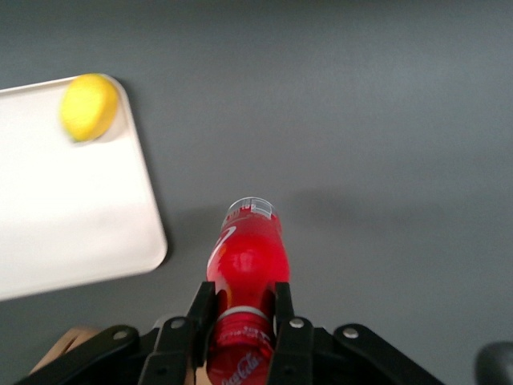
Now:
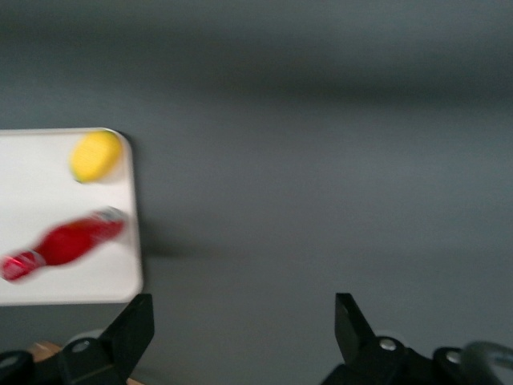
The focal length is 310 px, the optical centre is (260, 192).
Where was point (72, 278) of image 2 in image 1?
[91, 255]
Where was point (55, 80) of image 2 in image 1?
[17, 23]
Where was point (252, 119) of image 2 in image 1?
[262, 37]
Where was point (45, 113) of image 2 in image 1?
[14, 67]
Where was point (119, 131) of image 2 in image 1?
[111, 75]
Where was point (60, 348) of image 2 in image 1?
[94, 331]
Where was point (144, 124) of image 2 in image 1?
[137, 63]
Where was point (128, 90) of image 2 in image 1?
[110, 23]
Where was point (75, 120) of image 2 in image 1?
[54, 71]
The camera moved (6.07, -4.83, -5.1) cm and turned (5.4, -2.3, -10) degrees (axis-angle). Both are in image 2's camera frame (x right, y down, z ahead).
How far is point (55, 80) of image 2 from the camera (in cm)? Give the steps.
Same point in image 1: (17, 23)
Lens distortion: small
Without the rotation = (17, 23) rotated by (-5.4, 2.3, 10) degrees = (75, 28)
Disparity in y = 28 - 80 = -52 px
Pixels from centre = 28 - 192 = -164 px
Depth = (focal length * move down - pixels from centre * move ahead) / disparity = (310 * (-4.83) - (-164) * (-5.1)) / (-52) = (-1497.3 - 836.4) / (-52) = -2333.7 / (-52) = 44.9 cm
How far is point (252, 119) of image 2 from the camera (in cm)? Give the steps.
Same point in image 1: (262, 37)
Lens distortion: small
Without the rotation = (262, 37) rotated by (-5.4, 2.3, 10) degrees = (297, 75)
Disparity in x = 297 - 252 = 45 px
Pixels from centre = 297 - 260 = 37 px
Depth = (focal length * move right - pixels from centre * move ahead) / disparity = (310 * 6.07 - 37 * (-5.1)) / 45 = (1881.7 - (-188.7)) / 45 = 2070.4 / 45 = 46.0 cm
